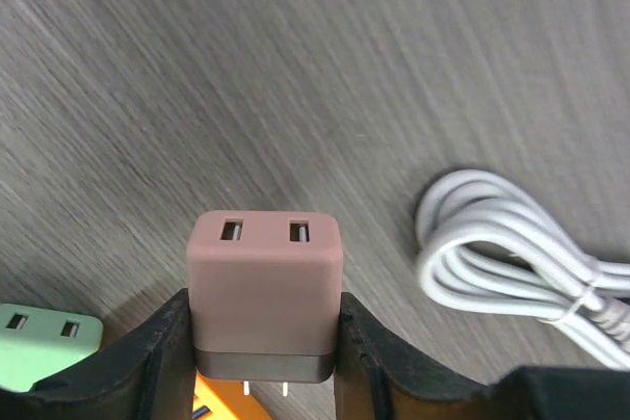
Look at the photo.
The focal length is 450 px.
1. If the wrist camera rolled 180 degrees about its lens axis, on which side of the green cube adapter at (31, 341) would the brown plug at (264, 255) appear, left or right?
left
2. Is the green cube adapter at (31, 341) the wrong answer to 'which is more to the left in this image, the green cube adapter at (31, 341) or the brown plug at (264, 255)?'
no
